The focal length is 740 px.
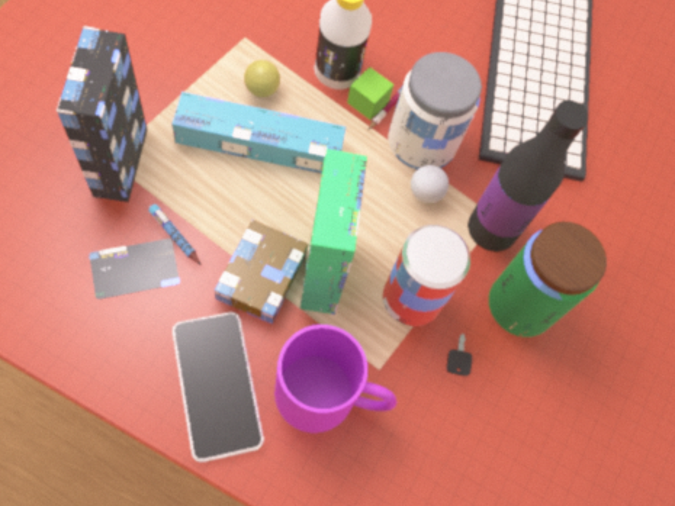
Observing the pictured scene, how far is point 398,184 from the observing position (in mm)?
860

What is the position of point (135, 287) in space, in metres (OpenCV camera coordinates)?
(-0.210, 0.036, 0.776)

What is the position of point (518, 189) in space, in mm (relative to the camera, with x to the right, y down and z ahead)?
(176, -62, 714)

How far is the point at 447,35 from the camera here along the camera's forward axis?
0.96m

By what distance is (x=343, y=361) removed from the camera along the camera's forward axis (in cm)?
74.1

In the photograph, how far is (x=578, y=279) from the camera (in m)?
0.68

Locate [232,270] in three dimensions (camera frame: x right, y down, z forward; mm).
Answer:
(-107, 18, 766)

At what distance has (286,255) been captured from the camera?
2.554 feet

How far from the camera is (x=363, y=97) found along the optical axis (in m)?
0.87

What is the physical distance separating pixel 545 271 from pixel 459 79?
0.766 feet

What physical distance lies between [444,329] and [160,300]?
0.30m

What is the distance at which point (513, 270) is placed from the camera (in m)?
0.73

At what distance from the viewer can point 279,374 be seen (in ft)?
2.15

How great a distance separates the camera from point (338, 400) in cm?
74.8
